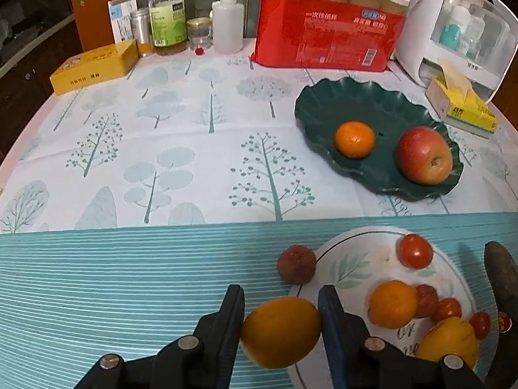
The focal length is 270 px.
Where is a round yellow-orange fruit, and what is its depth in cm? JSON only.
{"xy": [280, 332], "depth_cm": 9.9}
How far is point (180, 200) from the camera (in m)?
0.254
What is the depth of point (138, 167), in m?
0.273
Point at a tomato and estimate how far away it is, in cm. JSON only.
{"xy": [415, 250], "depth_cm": 22.0}
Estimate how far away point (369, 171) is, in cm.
28.8
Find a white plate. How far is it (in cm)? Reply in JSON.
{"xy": [458, 275], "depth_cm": 23.7}
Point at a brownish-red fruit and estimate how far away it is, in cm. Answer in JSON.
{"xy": [297, 263], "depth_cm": 20.2}
